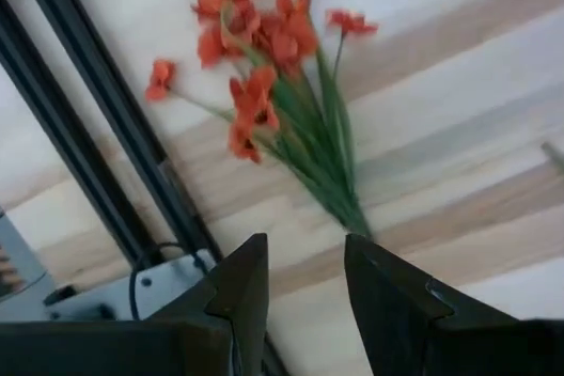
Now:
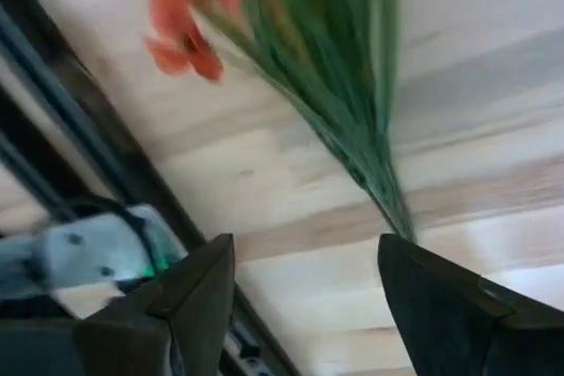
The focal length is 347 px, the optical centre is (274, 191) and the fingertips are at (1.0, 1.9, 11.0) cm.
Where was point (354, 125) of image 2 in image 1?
[335, 189]
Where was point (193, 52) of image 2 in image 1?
[250, 149]
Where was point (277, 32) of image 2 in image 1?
[289, 141]
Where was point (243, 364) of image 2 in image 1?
out of view
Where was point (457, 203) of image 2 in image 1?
[402, 239]
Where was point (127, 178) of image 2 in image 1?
[194, 234]
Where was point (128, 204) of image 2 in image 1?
[192, 251]
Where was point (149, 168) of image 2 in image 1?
[203, 227]
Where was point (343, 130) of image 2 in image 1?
[329, 191]
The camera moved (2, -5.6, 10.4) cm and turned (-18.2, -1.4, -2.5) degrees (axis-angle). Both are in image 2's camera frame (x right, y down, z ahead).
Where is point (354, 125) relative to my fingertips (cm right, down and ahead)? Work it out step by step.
Same point in image 1: (335, 189)
Lens distortion: small
Corrected for the turn = (335, 189) rotated by (18.2, 1.4, 2.5) degrees = (350, 78)
Shift in y = 78 - 125 = -47 px
Pixels from centre = 78 - 191 = -113 px
Depth = (focal length × move down - pixels from centre × move ahead) / shift = (347 × (-5.6) - (-113) × 10.4) / (-47) = (-1943.2 - (-1175.2)) / (-47) = -768 / (-47) = 16.3 cm
Right of the camera = (x - centre x) × depth / focal length = (354 - 274) × 16.3 / 347 = 3.8 cm
Down from the camera = (y - centre y) × depth / focal length = (125 - 191) × 16.3 / 347 = -3.1 cm
Offset = (right, down, depth) - fingertips = (3.8, -3.1, 16.3) - (1.0, 1.9, 11.0) = (2.8, -5.0, 5.3) cm
Would the fingertips close on that exact spot? no
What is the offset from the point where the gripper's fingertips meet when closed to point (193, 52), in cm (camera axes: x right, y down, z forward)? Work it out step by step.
Same point in image 1: (250, 149)
Lens distortion: small
Corrected for the turn = (250, 149) rotated by (18.2, 1.4, 2.5) degrees = (261, 28)
Shift in x = 261 - 193 = 68 px
Pixels from centre = 261 - 274 = -13 px
Depth = (focal length × move right - pixels from centre × move ahead) / shift = (347 × 2 - (-13) × 10.4) / 68 = (694 - (-135.2)) / 68 = 829.2 / 68 = 12.2 cm
Right of the camera = (x - centre x) × depth / focal length = (193 - 274) × 12.2 / 347 = -2.8 cm
Down from the camera = (y - centre y) × depth / focal length = (52 - 191) × 12.2 / 347 = -4.9 cm
Offset = (right, down, depth) - fingertips = (-2.8, -4.9, 12.2) - (1.0, 1.9, 11.0) = (-3.8, -6.8, 1.2) cm
Would the fingertips close on that exact spot? no
